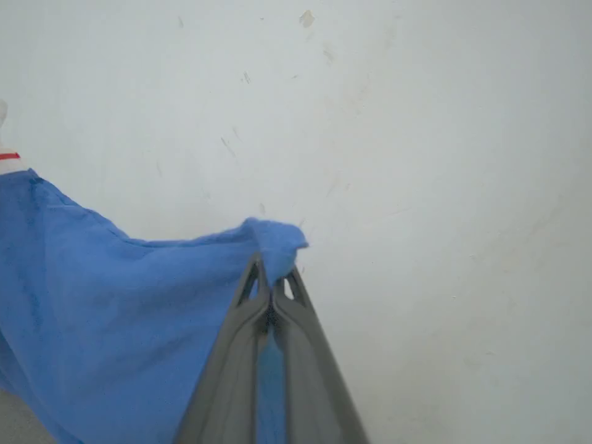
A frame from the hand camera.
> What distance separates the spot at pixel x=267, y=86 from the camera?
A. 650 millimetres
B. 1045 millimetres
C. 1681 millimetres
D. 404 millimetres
D. 404 millimetres
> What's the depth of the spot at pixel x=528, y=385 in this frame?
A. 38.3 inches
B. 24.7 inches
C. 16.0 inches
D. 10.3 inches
C. 16.0 inches
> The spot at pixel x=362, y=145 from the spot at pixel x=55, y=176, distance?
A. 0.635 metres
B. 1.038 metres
A. 0.635 metres
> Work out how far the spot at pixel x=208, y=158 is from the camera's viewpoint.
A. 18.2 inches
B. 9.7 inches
A. 18.2 inches
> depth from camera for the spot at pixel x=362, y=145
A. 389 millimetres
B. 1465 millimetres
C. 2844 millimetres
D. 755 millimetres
A. 389 millimetres
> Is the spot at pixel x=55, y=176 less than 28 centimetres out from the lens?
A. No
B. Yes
A. No
